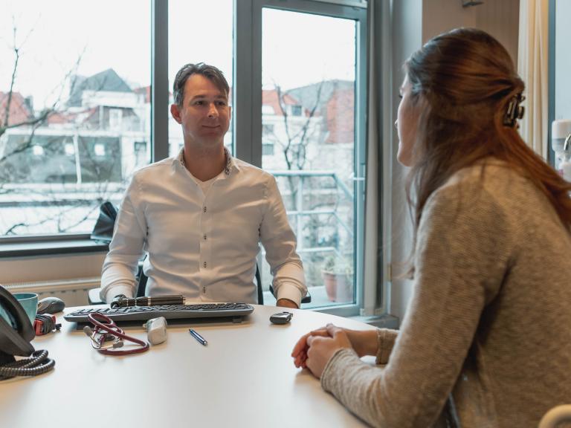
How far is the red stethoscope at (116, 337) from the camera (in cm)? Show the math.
Edges: (89, 314), (146, 351)
Real size ~ 15.4 cm
Size in pixels = sqrt((146 - 89)**2 + (351 - 314)**2) = 68 px
Focal length ~ 570 px
Depth = focal length * real size / size in pixels = 570 * 15.4 / 68 = 129.1 cm
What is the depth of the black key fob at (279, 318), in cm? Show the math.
Edges: (269, 318), (293, 316)
Real size ~ 6.0 cm
Size in pixels = sqrt((293 - 269)**2 + (318 - 316)**2) = 24 px
Depth = focal length * real size / size in pixels = 570 * 6.0 / 24 = 142.5 cm
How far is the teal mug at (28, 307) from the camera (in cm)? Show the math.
Edges: (13, 294), (33, 324)
Real size ~ 8.2 cm
Size in pixels = sqrt((33 - 13)**2 + (324 - 294)**2) = 36 px
Depth = focal length * real size / size in pixels = 570 * 8.2 / 36 = 129.8 cm
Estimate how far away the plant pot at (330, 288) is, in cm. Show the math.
Edges: (329, 272), (332, 301)
Real size ~ 20.4 cm
Size in pixels = sqrt((332 - 329)**2 + (301 - 272)**2) = 29 px
Depth = focal length * real size / size in pixels = 570 * 20.4 / 29 = 401.0 cm
